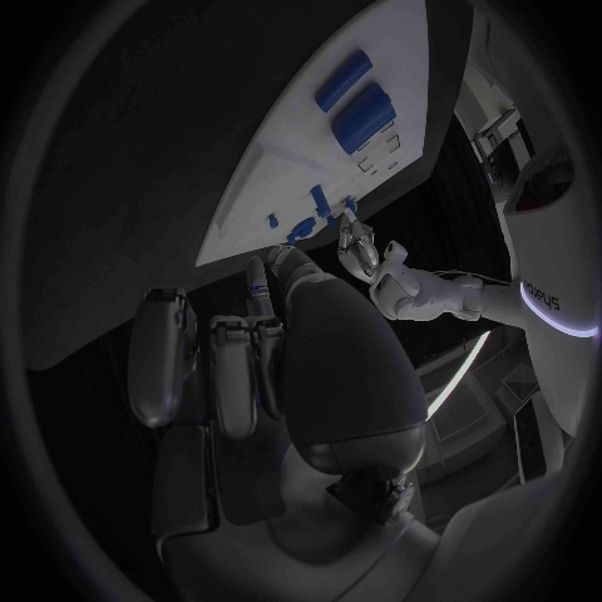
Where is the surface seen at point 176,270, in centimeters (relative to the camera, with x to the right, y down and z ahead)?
(-21.6, -4.2, 25.2)

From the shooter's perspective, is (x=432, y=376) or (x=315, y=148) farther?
(x=432, y=376)

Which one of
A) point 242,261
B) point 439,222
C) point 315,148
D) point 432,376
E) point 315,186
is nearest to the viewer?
point 315,148

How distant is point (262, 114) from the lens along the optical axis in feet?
0.36

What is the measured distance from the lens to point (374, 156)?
196mm

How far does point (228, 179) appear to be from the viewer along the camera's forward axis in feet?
0.53

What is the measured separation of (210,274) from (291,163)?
29.4cm

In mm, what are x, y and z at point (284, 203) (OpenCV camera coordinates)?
(-19, -112, 230)

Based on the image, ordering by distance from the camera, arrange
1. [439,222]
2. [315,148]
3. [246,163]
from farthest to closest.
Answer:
[439,222] > [315,148] > [246,163]

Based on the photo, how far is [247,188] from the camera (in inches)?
6.19

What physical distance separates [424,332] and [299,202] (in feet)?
4.31

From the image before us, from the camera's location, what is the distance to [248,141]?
13.0 cm

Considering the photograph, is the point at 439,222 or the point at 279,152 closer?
the point at 279,152

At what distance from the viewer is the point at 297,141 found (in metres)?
0.15

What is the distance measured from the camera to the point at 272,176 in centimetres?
16.2

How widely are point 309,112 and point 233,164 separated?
8.6 centimetres

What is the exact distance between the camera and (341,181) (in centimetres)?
27.1

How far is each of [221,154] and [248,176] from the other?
3.2 centimetres

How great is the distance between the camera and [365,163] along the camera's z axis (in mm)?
206

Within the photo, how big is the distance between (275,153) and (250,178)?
0.03 metres

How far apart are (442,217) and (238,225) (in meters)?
1.41

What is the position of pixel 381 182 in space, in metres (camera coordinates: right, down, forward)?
(0.213, -0.238, 0.355)

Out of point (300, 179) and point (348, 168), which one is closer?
point (300, 179)
